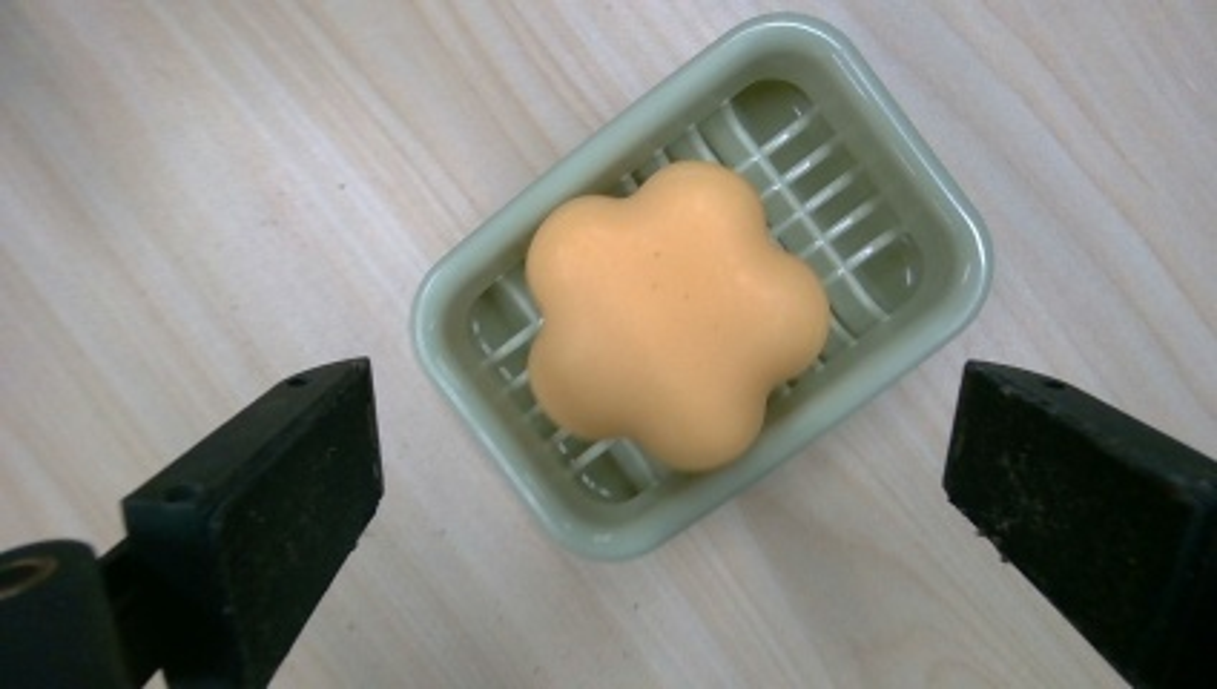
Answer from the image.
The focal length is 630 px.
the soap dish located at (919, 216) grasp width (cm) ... 8.4
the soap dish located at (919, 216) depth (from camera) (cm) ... 14.2
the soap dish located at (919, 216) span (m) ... 0.119
